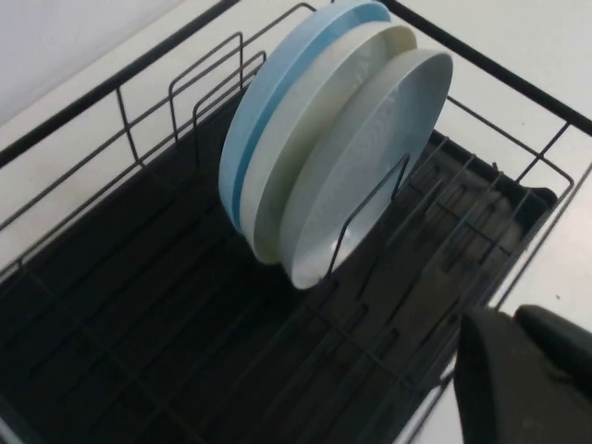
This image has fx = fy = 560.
Looking at this photo, what's the depth of pixel (222, 368), in cm? Reply in plain English.

41.1 centimetres or so.

Give the depth of pixel (58, 272) relative to the camera. Report lengths in cm. Reply in plain English.

Close to 44.7 centimetres.

How much farther away does pixel (134, 245) sit than pixel (173, 389), in cm? Reply in plain English.

Looks like 6.1 centimetres.

Which is further off, pixel (115, 55) or pixel (199, 347)? Reply in plain English.

I think pixel (115, 55).

